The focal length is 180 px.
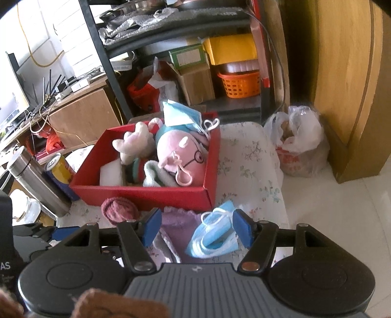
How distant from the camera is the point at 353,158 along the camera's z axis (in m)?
0.433

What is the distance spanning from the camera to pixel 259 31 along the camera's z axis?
1.362 ft

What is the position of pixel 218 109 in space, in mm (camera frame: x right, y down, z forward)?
(88, -245, 715)

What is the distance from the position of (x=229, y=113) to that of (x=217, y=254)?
614mm

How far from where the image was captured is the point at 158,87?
26.78 inches

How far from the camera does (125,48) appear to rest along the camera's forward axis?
49.5 cm

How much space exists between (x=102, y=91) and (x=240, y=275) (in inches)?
29.95

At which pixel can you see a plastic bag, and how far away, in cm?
[300,144], 42.3 cm

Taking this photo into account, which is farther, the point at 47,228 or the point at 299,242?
the point at 47,228

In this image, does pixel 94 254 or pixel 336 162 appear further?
pixel 336 162

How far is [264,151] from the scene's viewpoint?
1.120 feet

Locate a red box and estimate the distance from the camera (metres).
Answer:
(146, 193), 0.261 metres

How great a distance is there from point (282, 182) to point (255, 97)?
15.73 inches

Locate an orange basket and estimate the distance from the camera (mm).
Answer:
[239, 83], 689 mm

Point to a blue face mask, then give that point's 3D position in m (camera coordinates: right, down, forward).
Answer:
(215,232), at (0.022, 0.077, 0.215)

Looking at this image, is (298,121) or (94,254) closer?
(94,254)

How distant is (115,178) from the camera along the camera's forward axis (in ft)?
1.157

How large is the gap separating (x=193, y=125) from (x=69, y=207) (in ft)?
1.127

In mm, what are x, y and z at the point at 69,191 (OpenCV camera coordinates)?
(-286, 48, 332)

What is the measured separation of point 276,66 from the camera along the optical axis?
0.527m

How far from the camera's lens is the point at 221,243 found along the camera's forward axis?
0.210 meters
